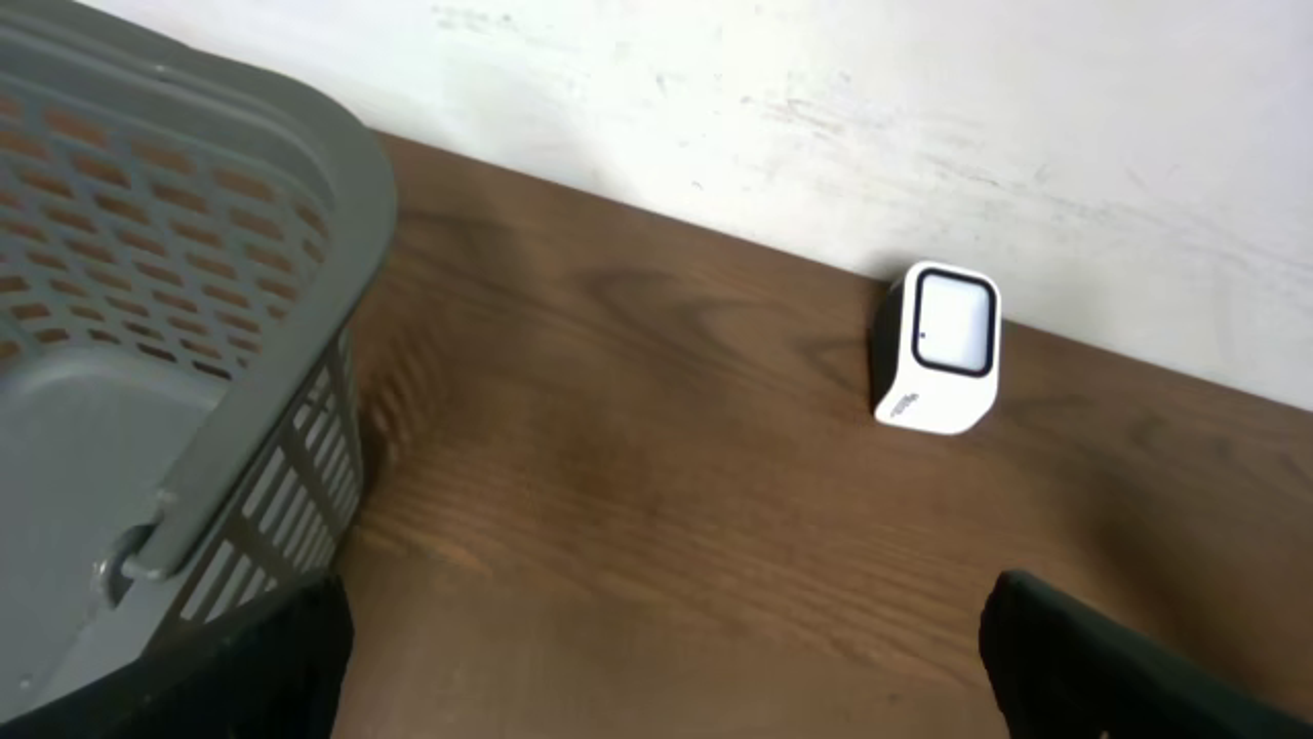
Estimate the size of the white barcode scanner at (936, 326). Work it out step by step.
True size ≈ 14.0 cm
Opposite edges: (928, 431), (941, 263)
Size in the image = sqrt((941 - 928)^2 + (431 - 263)^2) = 169 px
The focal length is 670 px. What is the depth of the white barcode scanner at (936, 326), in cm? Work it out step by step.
Depth = focal length * true size / size in the image = 670 * 14.0 / 169 = 55.5 cm
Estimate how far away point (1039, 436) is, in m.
0.598
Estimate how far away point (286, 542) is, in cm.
32.9
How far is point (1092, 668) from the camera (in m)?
0.073
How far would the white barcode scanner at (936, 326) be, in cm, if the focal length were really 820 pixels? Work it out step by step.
Depth = focal length * true size / size in the image = 820 * 14.0 / 169 = 67.9 cm
